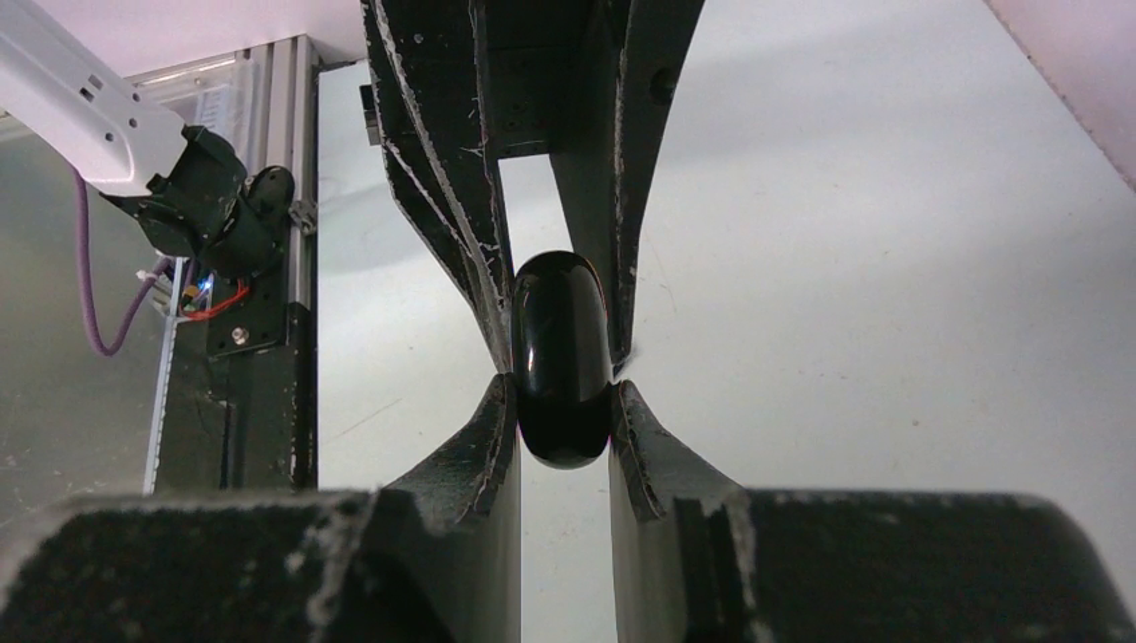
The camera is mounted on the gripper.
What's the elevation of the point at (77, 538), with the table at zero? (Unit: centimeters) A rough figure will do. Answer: 41 cm
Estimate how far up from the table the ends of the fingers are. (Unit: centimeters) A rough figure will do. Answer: 30 cm
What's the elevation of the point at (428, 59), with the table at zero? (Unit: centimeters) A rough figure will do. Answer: 35 cm
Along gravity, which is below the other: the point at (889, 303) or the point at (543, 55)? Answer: the point at (889, 303)
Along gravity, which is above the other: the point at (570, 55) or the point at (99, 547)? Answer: the point at (99, 547)
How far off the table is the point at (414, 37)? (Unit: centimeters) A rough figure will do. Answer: 36 cm
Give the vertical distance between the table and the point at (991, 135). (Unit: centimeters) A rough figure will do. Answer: 0 cm
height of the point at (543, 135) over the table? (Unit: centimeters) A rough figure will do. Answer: 29 cm
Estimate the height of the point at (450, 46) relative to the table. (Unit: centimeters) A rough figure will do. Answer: 35 cm
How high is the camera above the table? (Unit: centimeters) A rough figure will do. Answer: 44 cm
